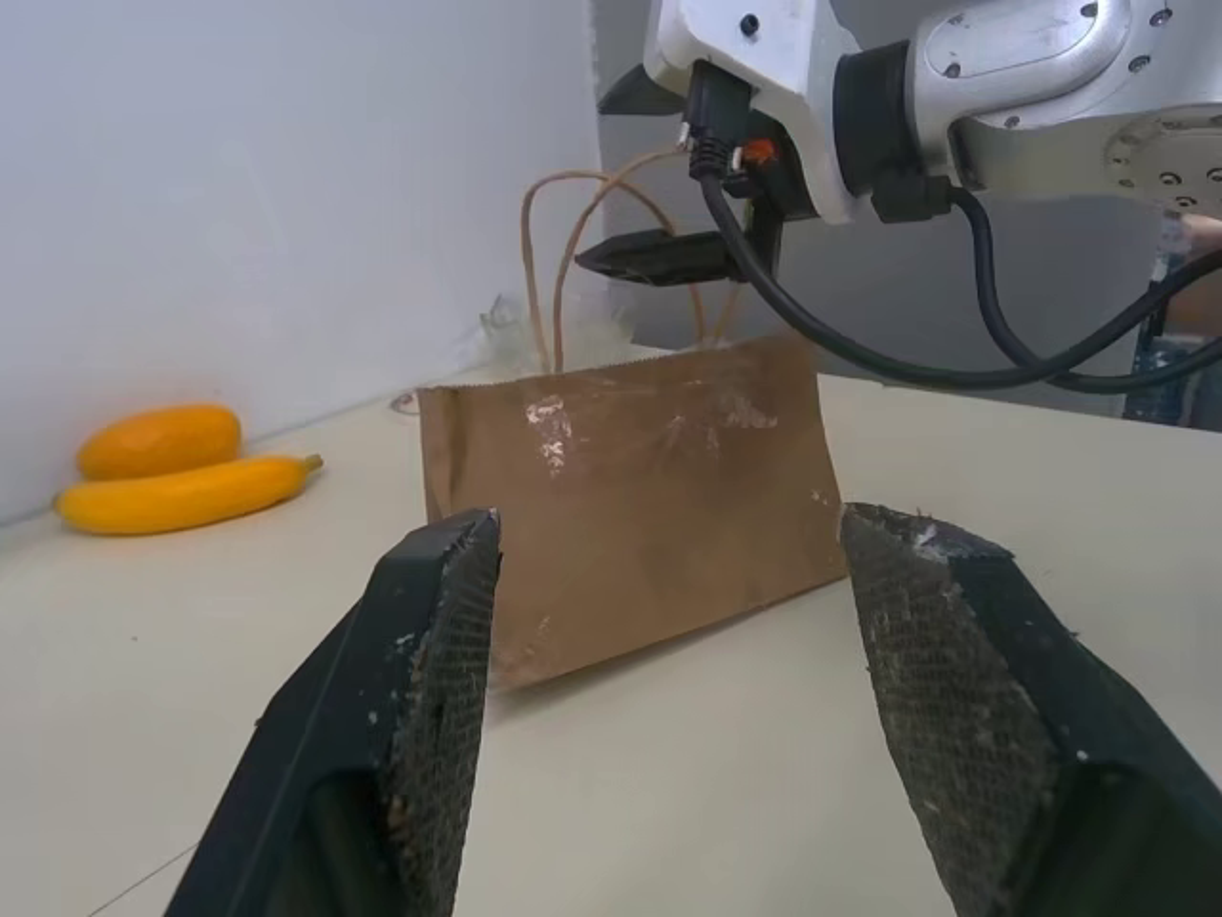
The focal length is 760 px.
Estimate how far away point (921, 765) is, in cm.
7.9
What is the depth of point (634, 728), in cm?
29.2
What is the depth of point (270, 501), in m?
0.52
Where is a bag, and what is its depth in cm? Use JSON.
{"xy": [642, 499], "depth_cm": 33.1}
